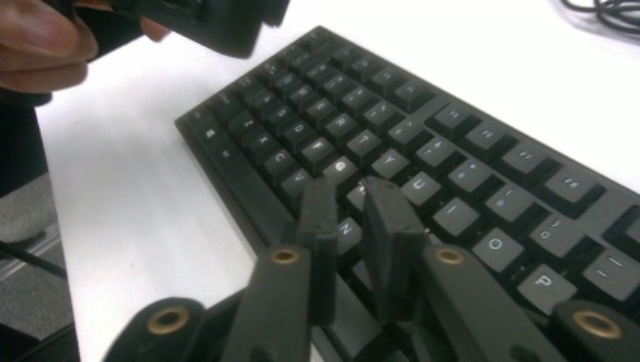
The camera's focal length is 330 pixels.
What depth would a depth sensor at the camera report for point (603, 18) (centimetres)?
19.8
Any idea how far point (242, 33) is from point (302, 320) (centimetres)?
9.5
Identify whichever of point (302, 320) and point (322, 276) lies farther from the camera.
point (322, 276)
